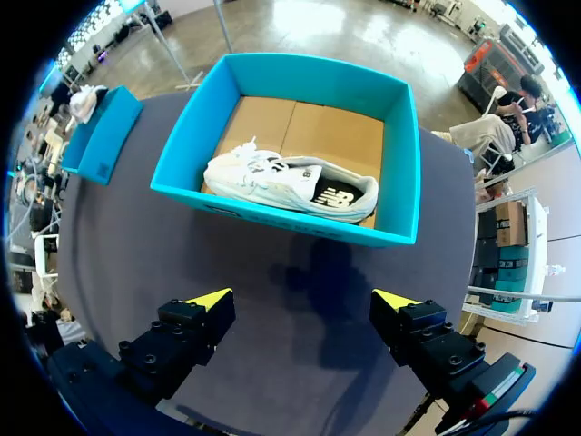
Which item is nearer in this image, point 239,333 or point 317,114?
point 239,333

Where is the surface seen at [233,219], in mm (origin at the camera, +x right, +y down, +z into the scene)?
(-132, -8, 348)

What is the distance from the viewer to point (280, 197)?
0.252m

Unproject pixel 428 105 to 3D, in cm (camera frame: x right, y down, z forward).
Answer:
(125.5, -118.4, 134.6)

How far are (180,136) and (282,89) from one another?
24.5 cm

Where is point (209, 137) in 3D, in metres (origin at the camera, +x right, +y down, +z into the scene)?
(-0.189, -0.173, 0.325)

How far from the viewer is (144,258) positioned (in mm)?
330

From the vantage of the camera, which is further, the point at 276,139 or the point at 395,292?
the point at 276,139

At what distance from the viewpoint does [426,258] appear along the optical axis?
13.56 inches

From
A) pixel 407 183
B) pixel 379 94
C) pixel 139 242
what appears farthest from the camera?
pixel 139 242

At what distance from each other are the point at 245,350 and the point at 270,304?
12.1 cm

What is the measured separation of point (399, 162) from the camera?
11.00 inches

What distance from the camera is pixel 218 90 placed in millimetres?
286

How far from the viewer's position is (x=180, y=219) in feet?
1.132

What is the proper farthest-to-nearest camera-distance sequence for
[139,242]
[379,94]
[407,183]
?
[139,242] → [379,94] → [407,183]

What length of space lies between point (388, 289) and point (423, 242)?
12.6 cm

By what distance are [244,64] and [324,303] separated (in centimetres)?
50.0

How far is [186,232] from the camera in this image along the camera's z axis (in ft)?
1.122

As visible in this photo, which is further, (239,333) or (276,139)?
(276,139)

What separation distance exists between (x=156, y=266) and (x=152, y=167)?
0.249 meters

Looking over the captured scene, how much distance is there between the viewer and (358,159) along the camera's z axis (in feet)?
1.194

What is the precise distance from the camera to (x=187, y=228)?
1.125 ft

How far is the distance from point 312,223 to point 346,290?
0.187 meters
